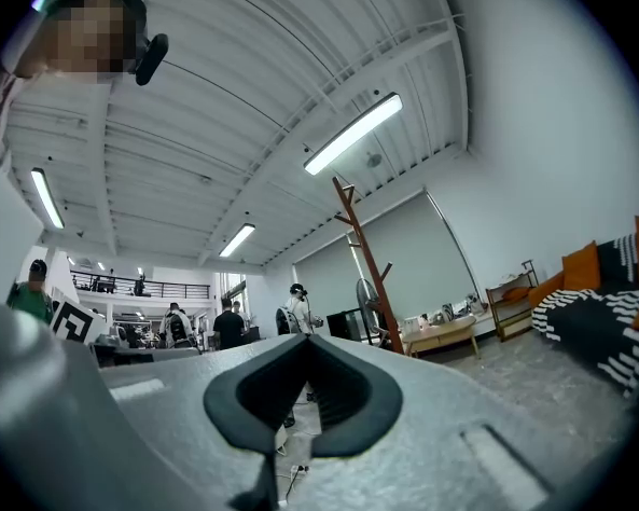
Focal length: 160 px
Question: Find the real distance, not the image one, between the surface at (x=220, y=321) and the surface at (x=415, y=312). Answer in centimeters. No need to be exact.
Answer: About 333 centimeters

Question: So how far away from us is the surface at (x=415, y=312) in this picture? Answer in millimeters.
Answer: About 2442 millimeters

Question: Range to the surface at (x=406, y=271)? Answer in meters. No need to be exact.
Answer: About 2.64 meters

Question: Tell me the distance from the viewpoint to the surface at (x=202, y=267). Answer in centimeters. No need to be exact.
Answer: About 345 centimeters

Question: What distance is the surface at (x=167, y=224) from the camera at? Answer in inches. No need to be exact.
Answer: About 84 inches

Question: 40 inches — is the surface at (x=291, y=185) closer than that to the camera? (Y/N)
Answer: N

